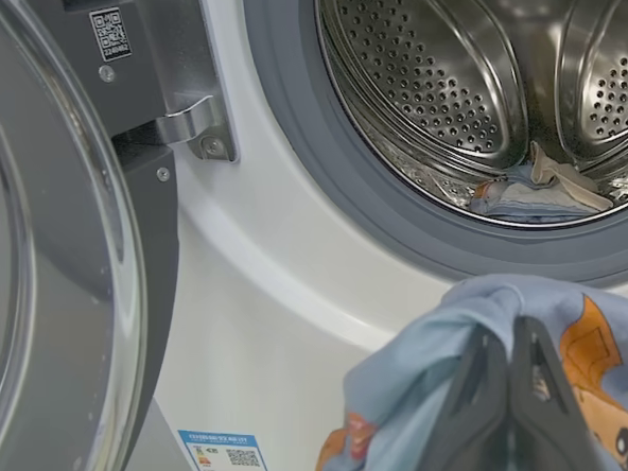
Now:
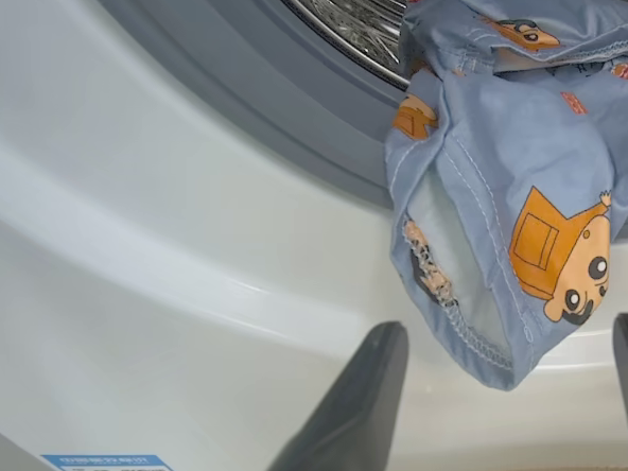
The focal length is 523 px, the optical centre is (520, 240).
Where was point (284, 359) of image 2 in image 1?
[353, 359]
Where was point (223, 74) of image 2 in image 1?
[350, 192]
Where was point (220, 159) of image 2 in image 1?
[339, 234]
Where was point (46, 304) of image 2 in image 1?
[232, 310]
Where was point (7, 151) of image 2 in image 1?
[239, 224]
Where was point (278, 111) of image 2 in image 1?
[372, 211]
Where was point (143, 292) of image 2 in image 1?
[286, 305]
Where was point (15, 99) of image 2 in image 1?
[251, 199]
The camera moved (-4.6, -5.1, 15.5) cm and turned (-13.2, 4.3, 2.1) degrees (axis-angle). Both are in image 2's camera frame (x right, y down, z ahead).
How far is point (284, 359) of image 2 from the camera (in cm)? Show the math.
In image 1: (353, 359)
Lens distortion: small
Without the rotation = (353, 359) rotated by (13.2, -4.3, -2.1) degrees = (316, 245)
Shift in y = 245 - 359 = -114 px
Pixels from centre = 245 - 240 = 5 px
Depth = (focal length · move down - pixels from centre · move ahead) / shift = (523 · (-5.1) - 5 · 15.5) / (-114) = (-2667.3 - 77.5) / (-114) = -2744.8 / (-114) = 24.1 cm
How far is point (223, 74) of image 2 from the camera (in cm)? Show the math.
In image 1: (350, 192)
Lens distortion: small
Without the rotation = (350, 192) rotated by (13.2, -4.3, -2.1) degrees = (292, 70)
Shift in x = 292 - 223 = 69 px
Pixels from centre = 292 - 520 = -228 px
Depth = (focal length · move right - pixels from centre · move ahead) / shift = (523 · (-4.6) - (-228) · 15.5) / 69 = (-2405.8 - (-3534)) / 69 = 1128.2 / 69 = 16.4 cm
